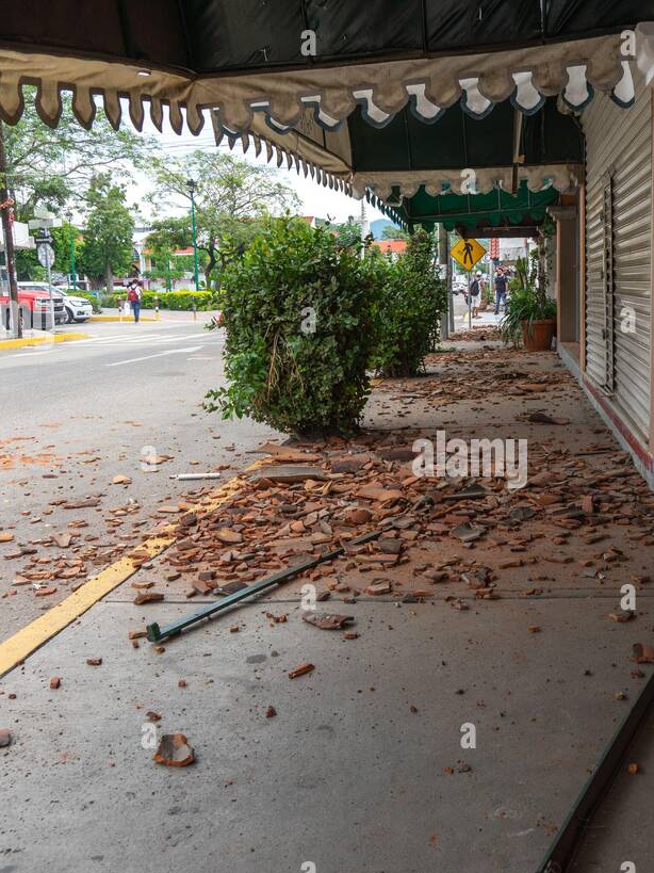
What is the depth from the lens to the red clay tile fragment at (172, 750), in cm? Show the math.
Opposite edges: (153, 757), (196, 757)
Real size parallel to the image plane ≈ 15.5 cm
Size in pixels = 196 - 153 = 43 px
Focal length ≈ 960 px
Distance = focal length × real size / size in pixels = 960 × 15.5 / 43 = 346.0 cm
